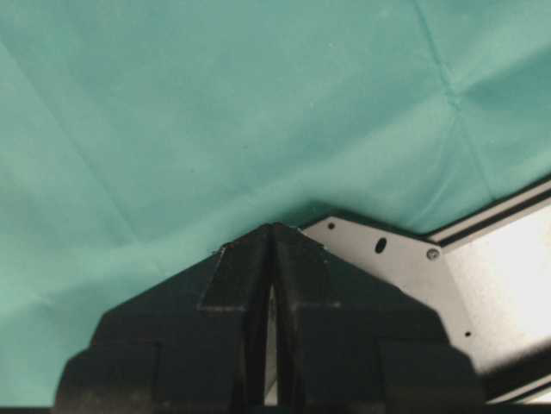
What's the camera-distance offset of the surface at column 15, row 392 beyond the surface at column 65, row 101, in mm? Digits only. 29
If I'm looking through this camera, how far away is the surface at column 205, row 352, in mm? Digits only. 79
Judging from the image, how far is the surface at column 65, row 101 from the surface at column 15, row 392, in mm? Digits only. 87
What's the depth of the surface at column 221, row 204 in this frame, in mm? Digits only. 144
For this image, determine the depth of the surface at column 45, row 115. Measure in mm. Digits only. 134
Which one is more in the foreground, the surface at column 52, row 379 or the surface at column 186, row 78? surface at column 186, row 78
